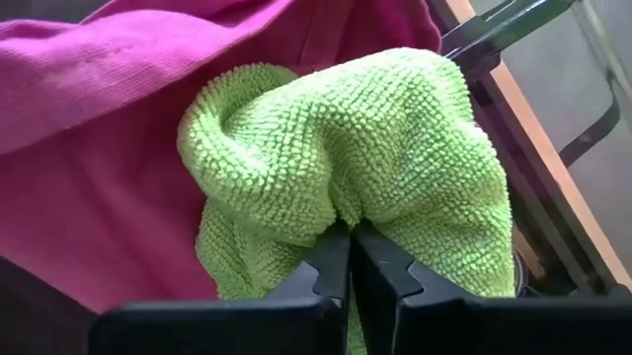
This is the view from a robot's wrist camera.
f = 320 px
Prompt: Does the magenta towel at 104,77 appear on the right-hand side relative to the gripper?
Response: no

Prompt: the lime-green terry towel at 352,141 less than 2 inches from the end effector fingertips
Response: yes

